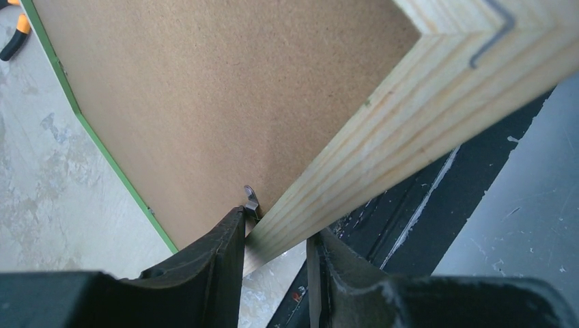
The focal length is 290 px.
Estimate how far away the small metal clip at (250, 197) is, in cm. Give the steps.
True size ≈ 1.8 cm
Opposite edges: (249, 186), (253, 218)
Size in pixels = √((253 - 249)² + (218 - 186)²) = 32 px
Distance from the camera = focal length · true size / size in pixels = 290 · 1.8 / 32 = 16.3 cm
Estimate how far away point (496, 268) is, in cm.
31.2
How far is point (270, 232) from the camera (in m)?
0.13
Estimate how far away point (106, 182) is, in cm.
43.5
